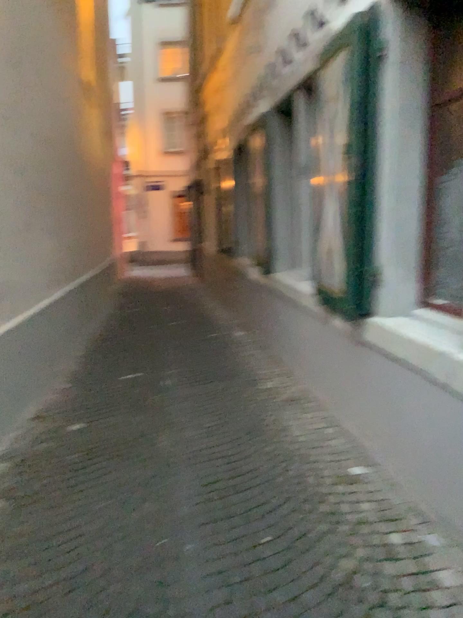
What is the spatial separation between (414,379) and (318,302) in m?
0.87

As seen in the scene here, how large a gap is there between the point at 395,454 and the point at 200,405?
1858mm

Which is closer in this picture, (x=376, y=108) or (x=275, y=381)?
(x=376, y=108)

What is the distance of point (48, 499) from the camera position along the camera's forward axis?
249 centimetres

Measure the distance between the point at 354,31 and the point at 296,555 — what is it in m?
2.36

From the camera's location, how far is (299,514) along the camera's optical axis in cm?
234

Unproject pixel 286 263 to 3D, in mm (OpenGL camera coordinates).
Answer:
(456, 315, -4125)

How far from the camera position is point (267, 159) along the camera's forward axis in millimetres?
4707

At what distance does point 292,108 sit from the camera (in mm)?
3889

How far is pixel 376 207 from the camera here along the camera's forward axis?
2.57 meters

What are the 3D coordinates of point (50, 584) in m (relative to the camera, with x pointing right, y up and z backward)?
(-0.67, -1.04, -1.90)

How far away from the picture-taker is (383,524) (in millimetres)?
2215

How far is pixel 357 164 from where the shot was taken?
2551 mm

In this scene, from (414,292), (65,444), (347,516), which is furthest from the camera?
(65,444)

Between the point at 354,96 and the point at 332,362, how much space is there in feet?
4.80

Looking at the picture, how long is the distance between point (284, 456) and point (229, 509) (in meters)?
0.61

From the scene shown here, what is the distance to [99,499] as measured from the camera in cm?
252

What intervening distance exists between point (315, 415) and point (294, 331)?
69 centimetres

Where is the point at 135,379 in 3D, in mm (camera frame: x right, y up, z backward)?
(-853, -686, -4570)

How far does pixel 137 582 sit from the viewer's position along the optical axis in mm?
1941

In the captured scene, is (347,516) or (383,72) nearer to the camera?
(347,516)

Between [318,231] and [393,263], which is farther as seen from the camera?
[318,231]

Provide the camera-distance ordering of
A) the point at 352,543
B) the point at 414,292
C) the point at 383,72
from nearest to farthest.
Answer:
the point at 352,543 < the point at 383,72 < the point at 414,292
